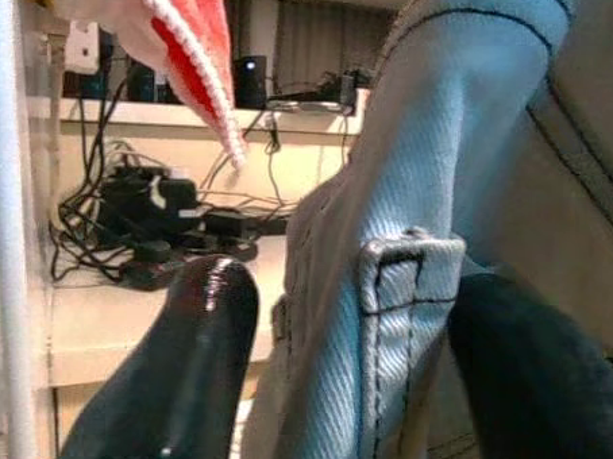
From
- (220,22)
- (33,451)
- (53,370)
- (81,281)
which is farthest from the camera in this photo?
(81,281)

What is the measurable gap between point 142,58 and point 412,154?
31.3 centimetres

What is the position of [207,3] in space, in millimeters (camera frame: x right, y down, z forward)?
(-60, -136, 330)

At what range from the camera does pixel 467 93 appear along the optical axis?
0.091 metres

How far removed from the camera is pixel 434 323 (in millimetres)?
80

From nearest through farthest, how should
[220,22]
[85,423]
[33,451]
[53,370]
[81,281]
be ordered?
[85,423]
[33,451]
[220,22]
[53,370]
[81,281]

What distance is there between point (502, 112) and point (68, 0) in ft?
0.969

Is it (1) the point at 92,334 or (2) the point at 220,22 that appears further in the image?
(1) the point at 92,334

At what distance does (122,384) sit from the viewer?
0.066 meters

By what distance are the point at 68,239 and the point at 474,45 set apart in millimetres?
718

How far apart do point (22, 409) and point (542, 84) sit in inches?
9.95

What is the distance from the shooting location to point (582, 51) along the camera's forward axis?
103 millimetres

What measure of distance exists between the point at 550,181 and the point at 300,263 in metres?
0.053

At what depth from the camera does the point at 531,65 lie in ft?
0.304

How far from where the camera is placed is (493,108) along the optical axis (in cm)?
9.4

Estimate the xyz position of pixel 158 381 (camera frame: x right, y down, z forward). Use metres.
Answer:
(-0.018, 0.018, 0.065)

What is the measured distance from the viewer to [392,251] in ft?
0.250

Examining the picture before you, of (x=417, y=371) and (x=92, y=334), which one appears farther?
(x=92, y=334)

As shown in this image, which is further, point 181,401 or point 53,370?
point 53,370

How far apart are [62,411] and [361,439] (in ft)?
1.644

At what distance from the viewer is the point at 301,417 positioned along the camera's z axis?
7.4 cm

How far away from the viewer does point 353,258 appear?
0.079m

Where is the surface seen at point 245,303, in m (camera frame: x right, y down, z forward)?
(-0.011, 0.013, 0.094)
